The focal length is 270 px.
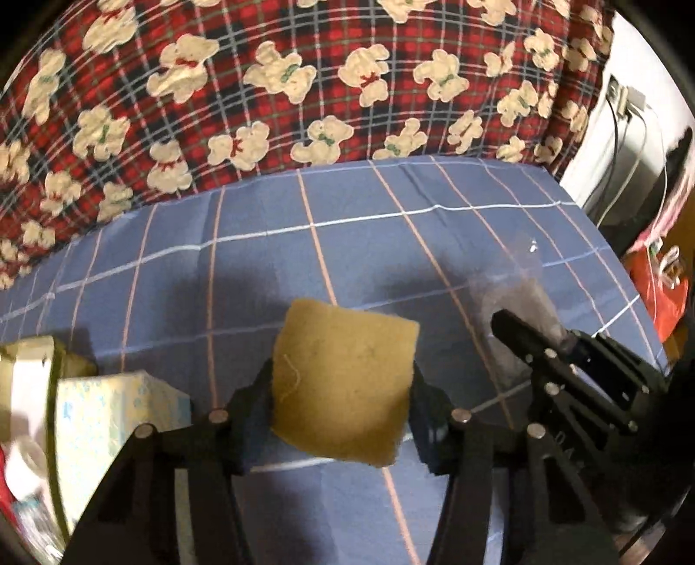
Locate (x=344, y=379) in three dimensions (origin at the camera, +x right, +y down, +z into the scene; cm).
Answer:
(0.2, 3.1, 9.7)

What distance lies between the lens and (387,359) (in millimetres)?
102

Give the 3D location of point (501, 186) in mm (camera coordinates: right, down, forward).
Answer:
(222, -152, 291)

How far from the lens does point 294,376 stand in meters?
0.098

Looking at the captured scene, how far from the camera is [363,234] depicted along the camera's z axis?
229mm

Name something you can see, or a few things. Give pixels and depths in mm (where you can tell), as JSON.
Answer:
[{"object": "blue checked sheet", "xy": [369, 244], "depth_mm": 223}, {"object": "yellow sponge", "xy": [343, 383], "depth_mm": 96}, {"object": "pale blue patterned packet", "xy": [113, 417]}, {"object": "bag", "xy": [521, 300], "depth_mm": 128}, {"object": "open gold-coloured tin", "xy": [31, 357]}]

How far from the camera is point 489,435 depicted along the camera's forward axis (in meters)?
0.062

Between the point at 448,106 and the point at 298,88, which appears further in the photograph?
the point at 448,106

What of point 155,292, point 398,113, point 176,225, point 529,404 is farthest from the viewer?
point 398,113

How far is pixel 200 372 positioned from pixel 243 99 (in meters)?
0.254

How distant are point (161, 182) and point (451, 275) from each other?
1.072ft

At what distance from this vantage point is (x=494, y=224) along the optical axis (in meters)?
0.244

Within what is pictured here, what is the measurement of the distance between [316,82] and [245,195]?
14.7cm

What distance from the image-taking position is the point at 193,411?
5.47 inches

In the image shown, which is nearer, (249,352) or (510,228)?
(249,352)

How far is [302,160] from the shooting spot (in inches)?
11.40

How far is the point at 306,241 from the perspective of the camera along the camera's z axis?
0.732ft

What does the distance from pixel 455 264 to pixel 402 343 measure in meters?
0.135
